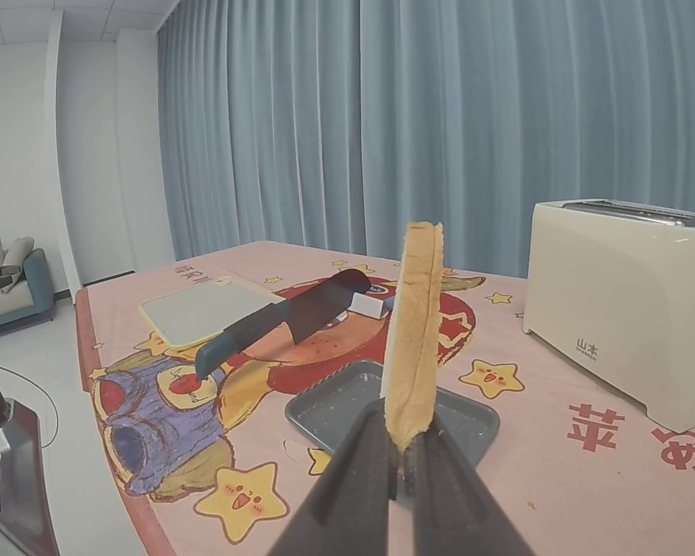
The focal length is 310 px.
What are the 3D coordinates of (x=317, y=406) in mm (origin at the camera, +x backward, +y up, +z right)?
(-281, -116, -29)

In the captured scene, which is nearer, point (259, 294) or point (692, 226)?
point (692, 226)

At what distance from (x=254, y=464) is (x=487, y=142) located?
1.049 m

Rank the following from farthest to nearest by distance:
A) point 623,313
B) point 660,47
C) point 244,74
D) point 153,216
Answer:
1. point 153,216
2. point 244,74
3. point 660,47
4. point 623,313

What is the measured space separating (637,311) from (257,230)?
2.038m

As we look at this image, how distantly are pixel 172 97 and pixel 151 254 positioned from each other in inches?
69.16

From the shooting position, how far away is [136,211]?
3263 mm

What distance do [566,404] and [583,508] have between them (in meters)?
0.103

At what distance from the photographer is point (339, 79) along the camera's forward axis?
1.232 m

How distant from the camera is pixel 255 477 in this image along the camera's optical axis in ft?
0.702

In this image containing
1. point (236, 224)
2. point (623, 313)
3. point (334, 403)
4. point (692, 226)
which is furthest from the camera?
point (236, 224)

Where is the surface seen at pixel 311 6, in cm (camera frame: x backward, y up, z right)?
(-123.9, 133.0, -23.4)

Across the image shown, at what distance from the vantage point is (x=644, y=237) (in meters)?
0.171

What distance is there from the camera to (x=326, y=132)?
136.4 cm

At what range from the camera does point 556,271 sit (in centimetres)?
27.7

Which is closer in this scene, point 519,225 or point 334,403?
point 334,403

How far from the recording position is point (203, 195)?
100.79 inches

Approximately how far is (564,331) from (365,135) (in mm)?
1134

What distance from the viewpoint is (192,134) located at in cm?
246.5

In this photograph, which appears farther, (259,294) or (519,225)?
(519,225)

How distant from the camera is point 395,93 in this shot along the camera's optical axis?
3.610 feet

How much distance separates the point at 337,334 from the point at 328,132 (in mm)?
1195

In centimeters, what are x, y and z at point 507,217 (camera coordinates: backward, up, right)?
(-94.0, 19.5, 52.5)
